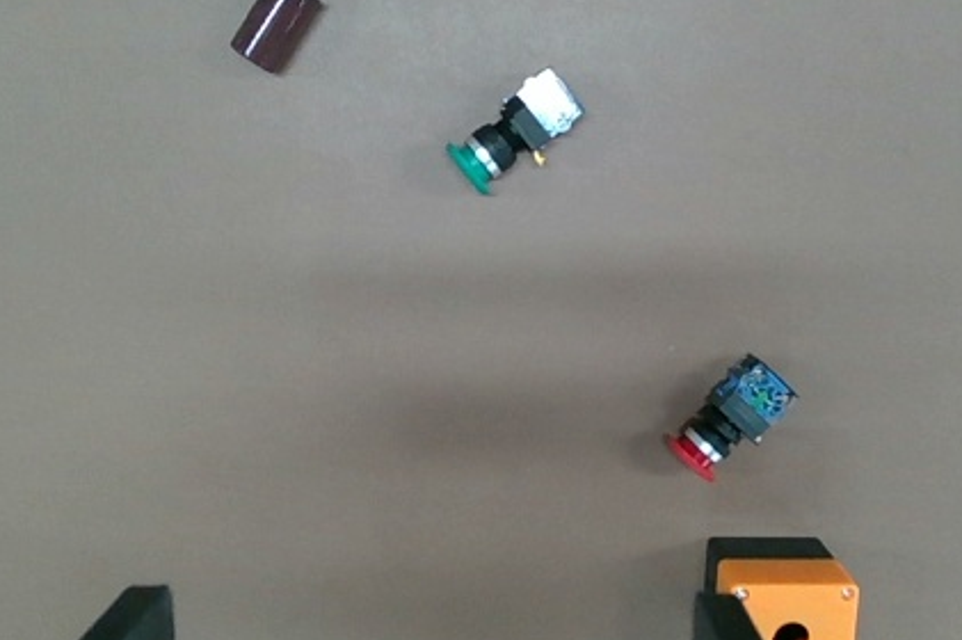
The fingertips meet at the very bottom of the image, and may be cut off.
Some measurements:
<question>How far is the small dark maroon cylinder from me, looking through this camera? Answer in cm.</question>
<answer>approx. 50.1 centimeters</answer>
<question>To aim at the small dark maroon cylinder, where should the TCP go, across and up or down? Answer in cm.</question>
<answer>left by 11.7 centimeters, up by 16.1 centimeters</answer>
